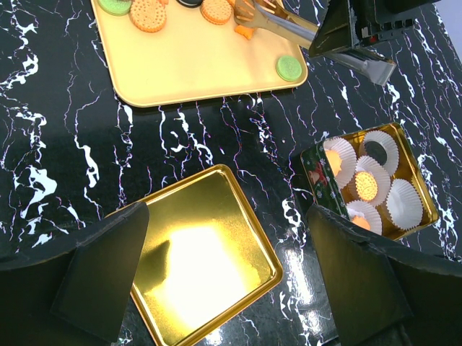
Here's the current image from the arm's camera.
### How much approach distance remains between the fingertips and the orange cookie at 148,16? No need to be exact.
34 cm more.

### Report fingertip-to-tray at 196,59 range. No need to be exact.
About 33 cm from the tray at 196,59.

### How far laterally do the gripper fingers have to travel to be aligned with the orange cookie at 148,16? No need to be exact.
For the orange cookie at 148,16: 12 cm to the left.

